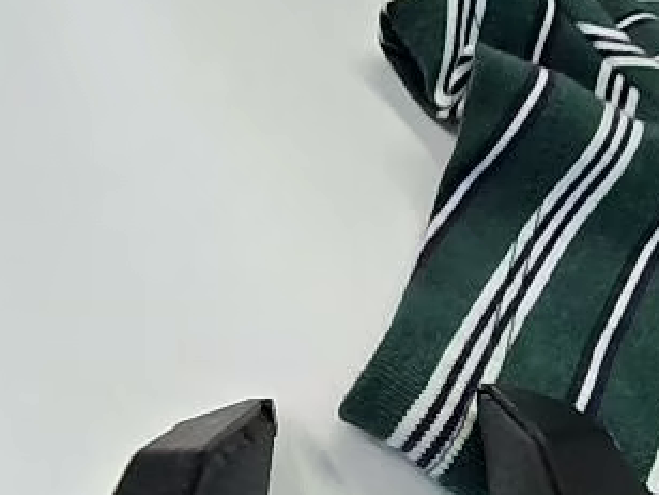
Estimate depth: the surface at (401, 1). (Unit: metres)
0.165
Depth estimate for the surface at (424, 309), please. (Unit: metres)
0.119
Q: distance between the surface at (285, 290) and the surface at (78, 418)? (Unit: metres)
0.045
